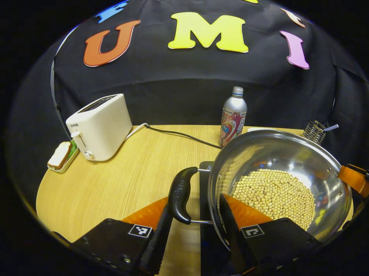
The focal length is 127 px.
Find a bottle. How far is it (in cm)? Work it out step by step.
Position in the image: (233, 117)
Opposite edges: (221, 115), (245, 118)
Span in the image = √((245 - 221)² + (118 - 115)²) = 24 px
Real span ≈ 5.7 cm
Depth = focal length · real span / span in the image = 127 · 5.7 / 24 = 30.2 cm
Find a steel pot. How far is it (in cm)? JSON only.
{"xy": [296, 158], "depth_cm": 21.5}
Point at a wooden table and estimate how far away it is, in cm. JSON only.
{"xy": [114, 186], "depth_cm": 22.0}
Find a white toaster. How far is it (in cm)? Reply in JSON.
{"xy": [100, 127], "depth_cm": 23.7}
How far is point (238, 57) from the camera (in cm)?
40.0
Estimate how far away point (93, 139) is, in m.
0.226
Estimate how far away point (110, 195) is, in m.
0.200
